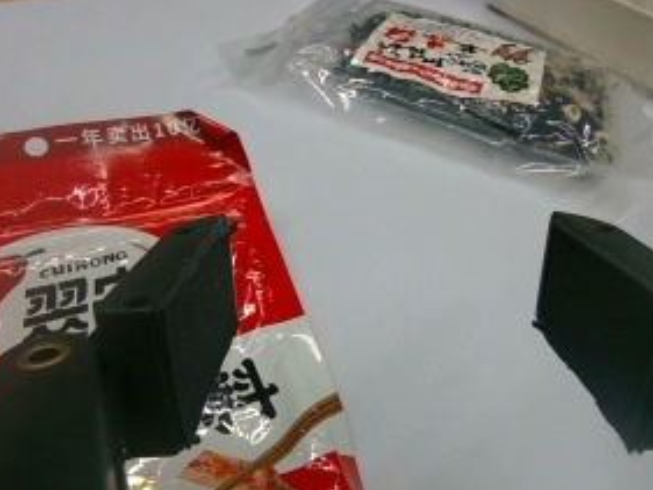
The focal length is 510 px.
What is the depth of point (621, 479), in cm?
17.9
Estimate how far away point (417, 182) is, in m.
0.279
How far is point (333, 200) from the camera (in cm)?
25.9
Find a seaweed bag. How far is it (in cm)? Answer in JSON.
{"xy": [379, 54], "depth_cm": 33.4}
